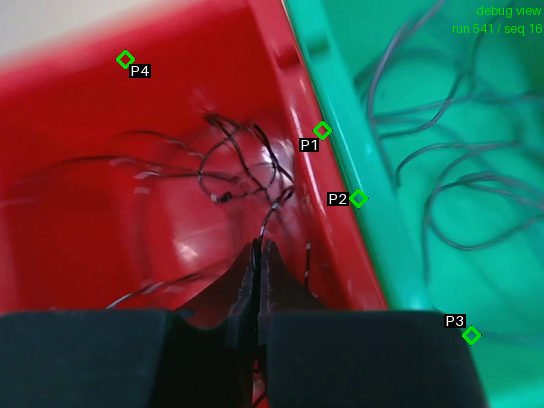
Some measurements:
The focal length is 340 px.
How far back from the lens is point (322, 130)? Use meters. The range from the camera to point (322, 130) is 0.111 meters.
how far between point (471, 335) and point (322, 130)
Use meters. As the crow flies, point (471, 335) to point (322, 130) is 0.134 meters.
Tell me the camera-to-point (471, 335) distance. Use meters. Seen from the camera, point (471, 335) lies at a depth of 0.166 meters.
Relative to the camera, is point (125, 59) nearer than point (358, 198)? no
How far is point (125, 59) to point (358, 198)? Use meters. Measured in 3D, the distance from point (125, 59) to point (358, 198) is 0.105 meters.
